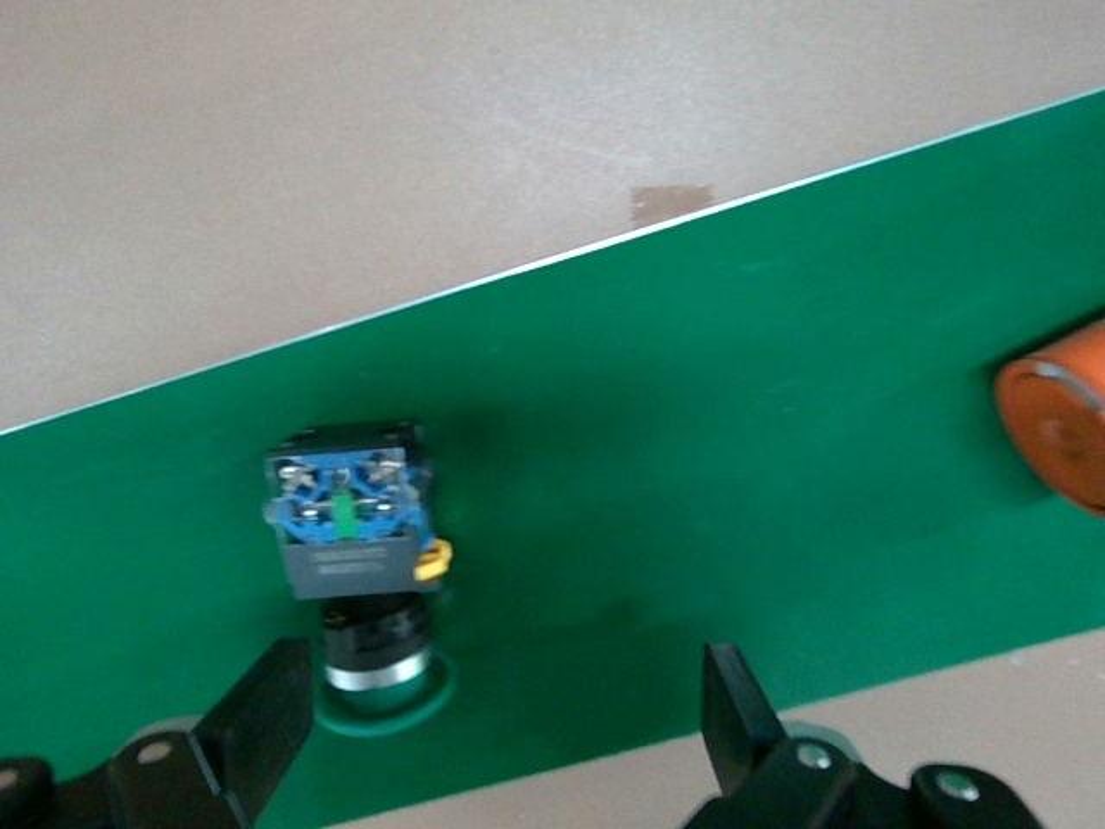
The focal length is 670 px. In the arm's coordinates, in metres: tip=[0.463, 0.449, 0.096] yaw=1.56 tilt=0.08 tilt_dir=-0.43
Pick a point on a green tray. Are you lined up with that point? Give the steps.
Green tray: at (715, 427)
Spot straight below the gripper: (522, 601)
Error right in the picture ≈ 0.054 m
Error up in the picture ≈ 0.052 m
Picture right, in the arm's axes = (cos(yaw), sin(yaw)) = (cos(1.56), sin(1.56)) = (0.011, 1.000)
Picture up, in the arm's axes = (-sin(yaw), cos(yaw)) = (-1.000, 0.011)
Move = error right * picture right + error up * picture up = 0.054 * (0.011, 1.000) + 0.052 * (-1.000, 0.011) = (-0.051, 0.055) m
New position = tip + move = (0.463, 0.449) + (-0.051, 0.055) = (0.412, 0.504) m
Length of the move = sqrt((-0.051)^2 + 0.055^2) = 0.075 m
Lined up (within 0.02 m)? 0.075 >= 0.02, so no
